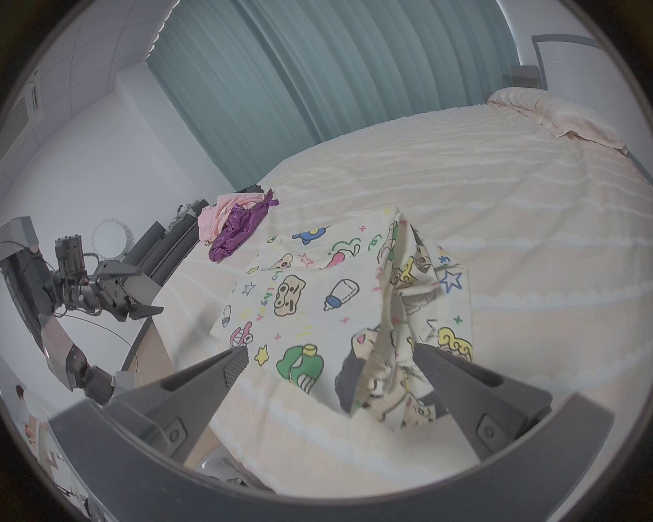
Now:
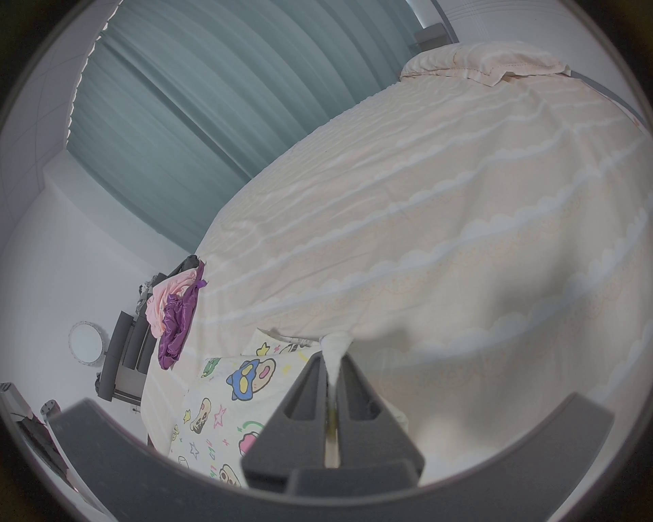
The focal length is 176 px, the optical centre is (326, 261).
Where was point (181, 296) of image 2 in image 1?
[247, 208]
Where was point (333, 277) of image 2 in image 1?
[421, 204]
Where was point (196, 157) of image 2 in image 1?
[277, 106]
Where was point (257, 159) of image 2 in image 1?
[334, 127]
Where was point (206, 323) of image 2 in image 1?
[280, 227]
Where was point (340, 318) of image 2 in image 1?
[426, 222]
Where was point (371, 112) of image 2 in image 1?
[457, 121]
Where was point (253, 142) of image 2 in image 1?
[336, 109]
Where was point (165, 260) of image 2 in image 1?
[212, 191]
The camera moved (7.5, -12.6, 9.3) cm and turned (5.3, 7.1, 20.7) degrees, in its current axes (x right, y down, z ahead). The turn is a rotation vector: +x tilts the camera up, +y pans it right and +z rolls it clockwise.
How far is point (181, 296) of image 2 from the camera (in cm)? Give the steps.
Same point in image 1: (247, 208)
Lens distortion: too large to triangulate
Depth by eye: about 47.4 cm
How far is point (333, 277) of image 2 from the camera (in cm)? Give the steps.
Same point in image 1: (421, 204)
Lens distortion: too large to triangulate
Depth by eye: about 18.5 cm
